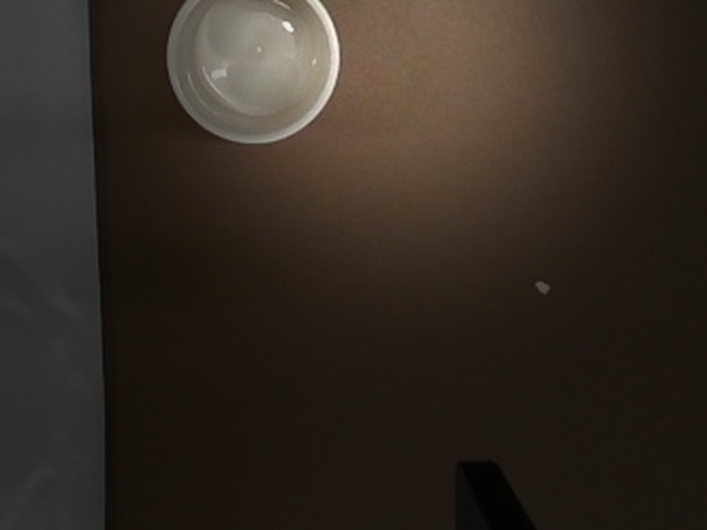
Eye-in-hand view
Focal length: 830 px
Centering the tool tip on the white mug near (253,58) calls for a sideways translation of 0.3 cm to the right.
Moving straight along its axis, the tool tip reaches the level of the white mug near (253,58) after 39.4 cm.
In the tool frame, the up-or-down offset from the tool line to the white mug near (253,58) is 9.2 cm up.
